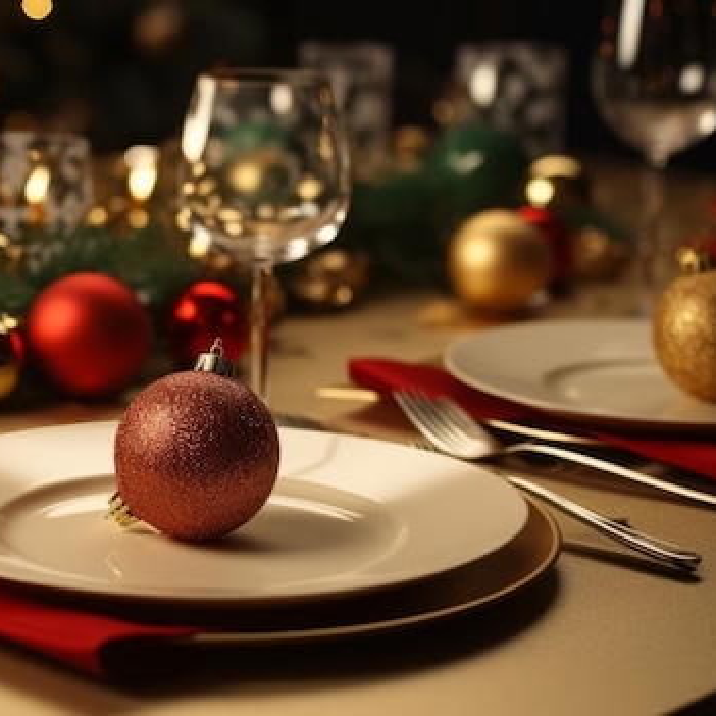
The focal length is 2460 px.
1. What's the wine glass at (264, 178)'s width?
roughly 8.8 centimeters
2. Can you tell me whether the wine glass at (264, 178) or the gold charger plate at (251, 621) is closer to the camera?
the gold charger plate
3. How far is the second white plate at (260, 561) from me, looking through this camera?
roughly 103.1 centimeters
